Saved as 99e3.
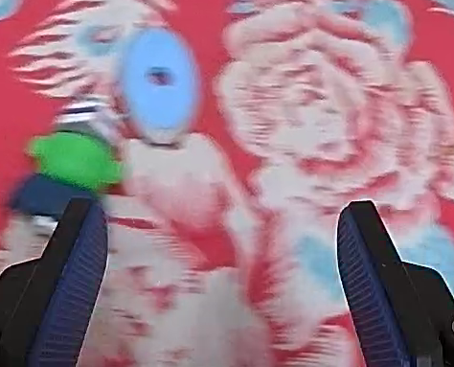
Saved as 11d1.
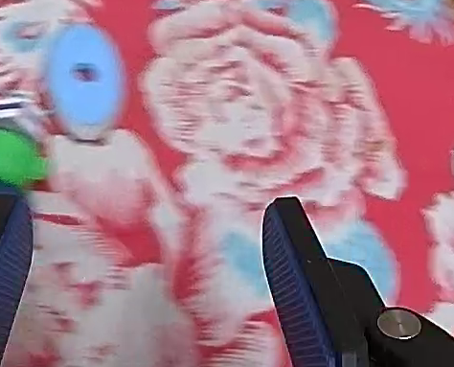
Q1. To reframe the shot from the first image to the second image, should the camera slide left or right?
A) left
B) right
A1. B)

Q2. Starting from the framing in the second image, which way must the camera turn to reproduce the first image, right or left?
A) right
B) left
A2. B)

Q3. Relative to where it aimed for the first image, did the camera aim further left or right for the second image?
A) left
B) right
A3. B)

